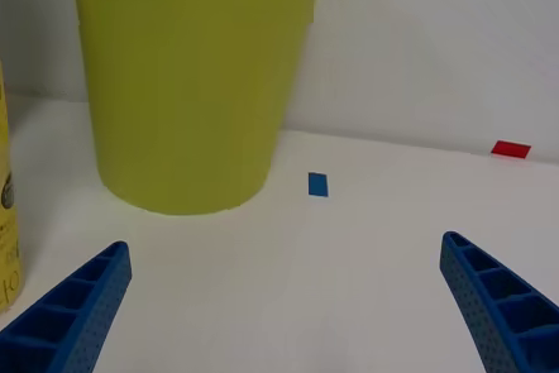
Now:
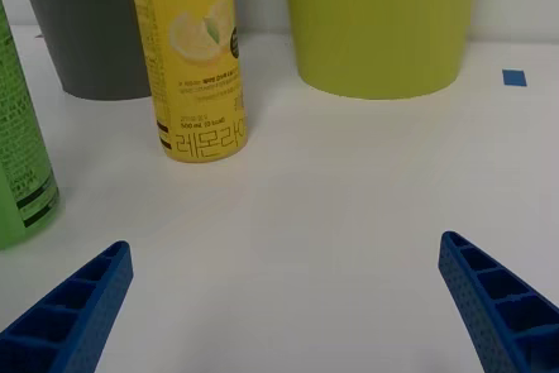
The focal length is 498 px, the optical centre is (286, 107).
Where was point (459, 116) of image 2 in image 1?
[263, 242]
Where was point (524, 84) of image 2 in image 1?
[326, 193]
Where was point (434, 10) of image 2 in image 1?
[245, 133]
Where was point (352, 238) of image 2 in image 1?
out of view
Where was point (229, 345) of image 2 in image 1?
out of view
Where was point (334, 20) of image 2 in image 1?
[139, 136]
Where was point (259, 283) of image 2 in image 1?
out of view
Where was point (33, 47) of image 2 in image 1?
out of view
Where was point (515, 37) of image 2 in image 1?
[323, 127]
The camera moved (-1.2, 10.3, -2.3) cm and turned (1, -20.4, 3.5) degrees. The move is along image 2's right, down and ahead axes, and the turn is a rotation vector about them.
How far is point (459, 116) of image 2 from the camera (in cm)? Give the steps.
Same point in image 1: (263, 242)
Lens distortion: small
Corrected for the turn = (263, 242) rotated by (-1, 20.4, -3.5) degrees = (455, 254)
Disparity in y = 254 - 116 = 138 px
Pixels from centre = 254 - 107 = 147 px
Depth = (focal length * move down - pixels from centre * move ahead) / disparity = (498 * 10.3 - 147 * (-2.3)) / 138 = (5129.4 - (-338.1)) / 138 = 5467.5 / 138 = 39.6 cm
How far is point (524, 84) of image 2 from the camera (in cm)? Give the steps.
Same point in image 1: (326, 193)
Lens distortion: small
Corrected for the turn = (326, 193) rotated by (-1, 20.4, -3.5) degrees = (525, 203)
Disparity in y = 203 - 84 = 119 px
Pixels from centre = 203 - 107 = 96 px
Depth = (focal length * move down - pixels from centre * move ahead) / disparity = (498 * 10.3 - 96 * (-2.3)) / 119 = (5129.4 - (-220.8)) / 119 = 5350.2 / 119 = 45.0 cm
